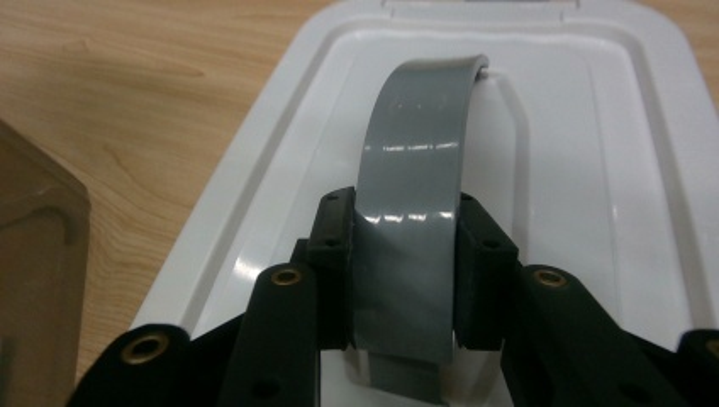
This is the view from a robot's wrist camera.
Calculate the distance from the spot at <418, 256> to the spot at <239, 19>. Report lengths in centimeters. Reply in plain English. Going straight from the spot at <418, 256> to the spot at <239, 19> covers 20.5 centimetres.
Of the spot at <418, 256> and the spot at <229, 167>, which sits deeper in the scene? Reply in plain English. Looking at the spot at <418, 256> and the spot at <229, 167>, the one further back is the spot at <229, 167>.
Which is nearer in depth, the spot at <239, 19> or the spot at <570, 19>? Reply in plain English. The nearer to the camera, of the spot at <239, 19> and the spot at <570, 19>, is the spot at <570, 19>.
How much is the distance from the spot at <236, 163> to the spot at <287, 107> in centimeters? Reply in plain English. The spot at <236, 163> and the spot at <287, 107> sit about 3.7 centimetres from each other.
